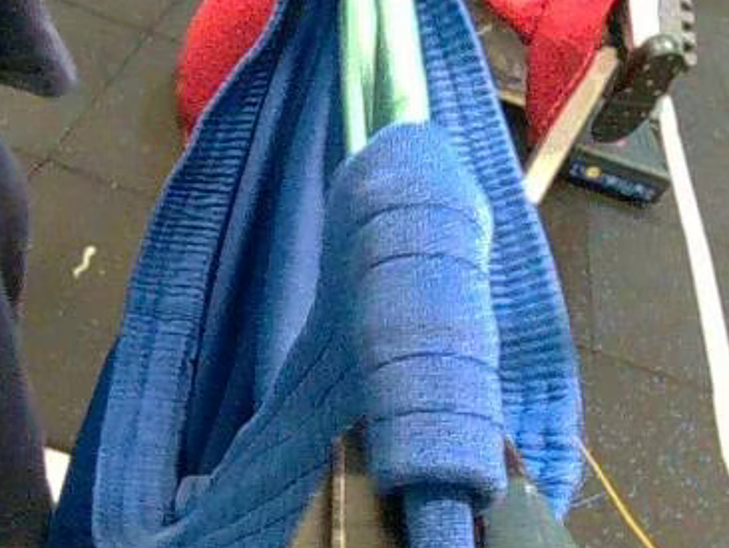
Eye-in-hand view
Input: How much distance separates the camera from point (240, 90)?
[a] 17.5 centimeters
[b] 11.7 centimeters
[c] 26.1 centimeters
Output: a
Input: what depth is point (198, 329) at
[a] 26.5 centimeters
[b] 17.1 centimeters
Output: b
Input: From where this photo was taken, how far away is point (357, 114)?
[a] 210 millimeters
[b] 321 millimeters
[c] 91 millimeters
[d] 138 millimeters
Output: d
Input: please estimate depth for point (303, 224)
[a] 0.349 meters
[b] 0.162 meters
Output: b
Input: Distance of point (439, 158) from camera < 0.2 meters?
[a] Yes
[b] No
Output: a
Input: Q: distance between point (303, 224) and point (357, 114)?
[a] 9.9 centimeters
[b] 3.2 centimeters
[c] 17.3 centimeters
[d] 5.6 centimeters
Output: b
